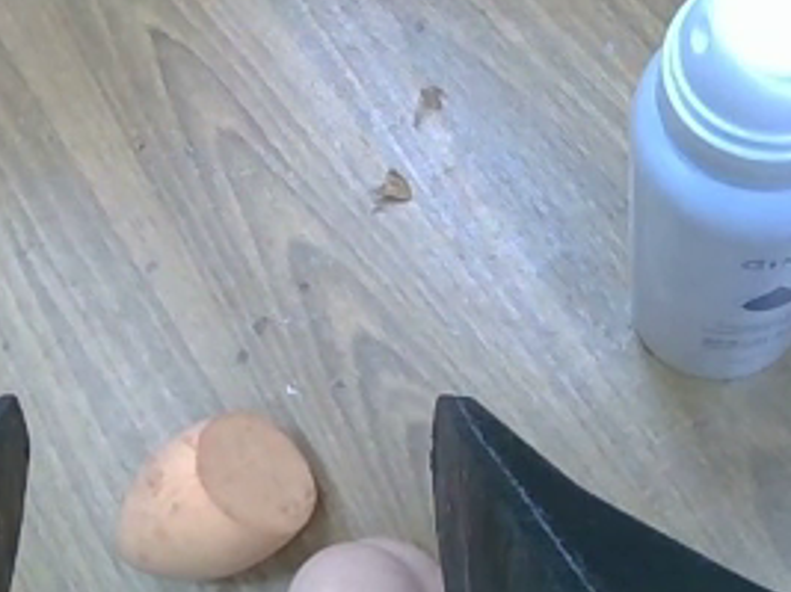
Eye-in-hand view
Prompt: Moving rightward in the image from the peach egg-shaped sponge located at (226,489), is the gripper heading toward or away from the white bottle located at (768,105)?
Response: Toward.

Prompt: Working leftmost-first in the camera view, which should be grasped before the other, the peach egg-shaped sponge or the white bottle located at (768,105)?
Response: The peach egg-shaped sponge.

